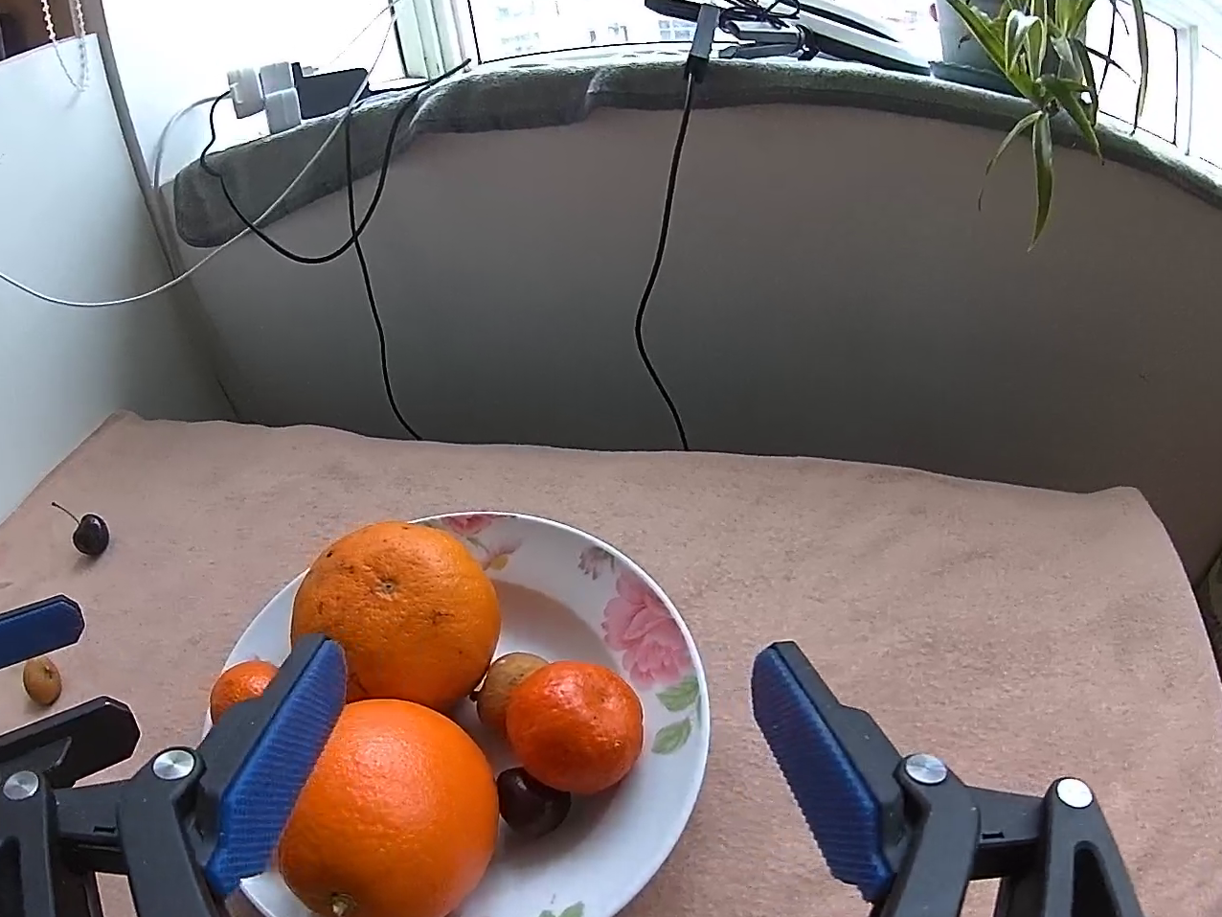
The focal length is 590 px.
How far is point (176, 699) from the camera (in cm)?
22.7
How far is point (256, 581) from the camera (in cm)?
27.9
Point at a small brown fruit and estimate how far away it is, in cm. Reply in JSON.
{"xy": [505, 672], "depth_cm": 18.9}
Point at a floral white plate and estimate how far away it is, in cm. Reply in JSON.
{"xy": [635, 609], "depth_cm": 20.3}
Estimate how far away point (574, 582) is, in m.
0.22
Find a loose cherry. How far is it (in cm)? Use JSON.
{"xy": [90, 535], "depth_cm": 31.1}
